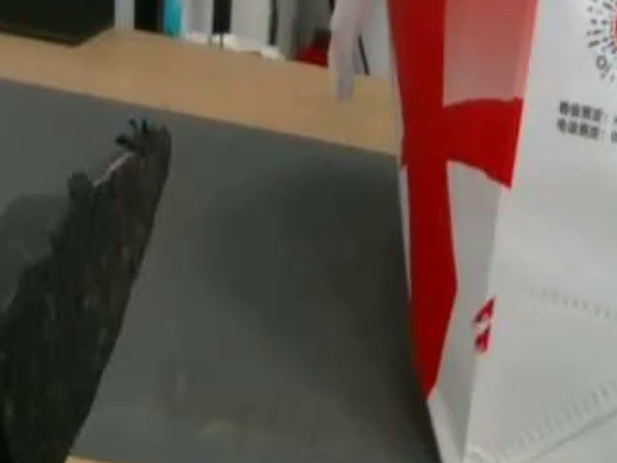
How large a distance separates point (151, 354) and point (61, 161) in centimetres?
24.2

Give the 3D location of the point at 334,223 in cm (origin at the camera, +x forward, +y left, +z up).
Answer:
(53.6, -2.4, 0.5)

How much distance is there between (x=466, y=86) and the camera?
280 millimetres

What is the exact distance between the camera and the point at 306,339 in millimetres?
417

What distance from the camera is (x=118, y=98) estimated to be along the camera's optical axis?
0.705 m

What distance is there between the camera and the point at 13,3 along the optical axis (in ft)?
2.639

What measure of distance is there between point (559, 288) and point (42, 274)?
0.238m

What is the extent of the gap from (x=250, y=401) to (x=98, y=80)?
46.7cm

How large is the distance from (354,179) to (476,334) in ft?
1.052

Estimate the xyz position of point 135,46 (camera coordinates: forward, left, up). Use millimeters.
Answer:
(857, 233, 190)

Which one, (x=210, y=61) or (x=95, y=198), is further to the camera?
(x=210, y=61)

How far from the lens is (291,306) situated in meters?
0.442

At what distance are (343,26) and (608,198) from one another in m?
0.166

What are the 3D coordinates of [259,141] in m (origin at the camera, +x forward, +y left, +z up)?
(0.646, 0.049, 0.070)

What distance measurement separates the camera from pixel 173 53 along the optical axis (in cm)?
85.0

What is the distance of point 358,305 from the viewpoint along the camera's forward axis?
0.450 meters

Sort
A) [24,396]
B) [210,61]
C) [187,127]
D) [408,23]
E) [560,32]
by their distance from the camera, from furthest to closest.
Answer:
[210,61] > [187,127] > [408,23] > [560,32] > [24,396]

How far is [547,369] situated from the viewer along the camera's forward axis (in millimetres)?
287

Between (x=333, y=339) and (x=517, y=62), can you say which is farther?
(x=333, y=339)

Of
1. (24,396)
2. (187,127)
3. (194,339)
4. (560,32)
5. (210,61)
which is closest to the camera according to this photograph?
(24,396)

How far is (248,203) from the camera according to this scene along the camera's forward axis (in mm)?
546

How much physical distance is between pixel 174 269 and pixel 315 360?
127 mm

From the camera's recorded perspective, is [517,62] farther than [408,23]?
No
